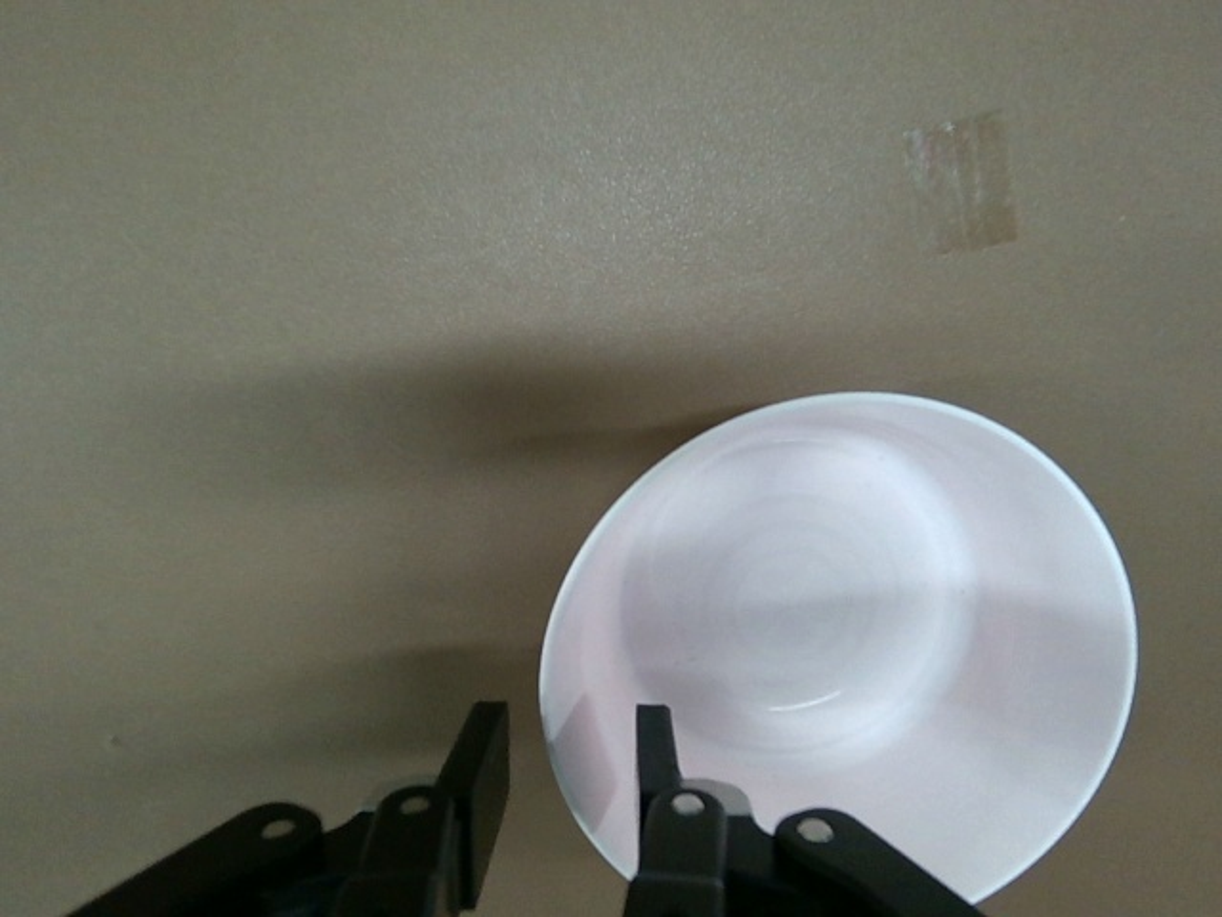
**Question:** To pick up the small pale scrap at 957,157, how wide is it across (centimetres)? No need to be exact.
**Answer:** Around 2 cm across.

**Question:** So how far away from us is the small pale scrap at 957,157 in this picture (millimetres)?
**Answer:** The camera is 167 mm from the small pale scrap at 957,157.

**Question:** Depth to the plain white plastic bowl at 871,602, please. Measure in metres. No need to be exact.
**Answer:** Approximately 0.19 m.

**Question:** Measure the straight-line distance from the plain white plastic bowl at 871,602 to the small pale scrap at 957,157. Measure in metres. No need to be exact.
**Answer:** Somewhere around 0.11 m.

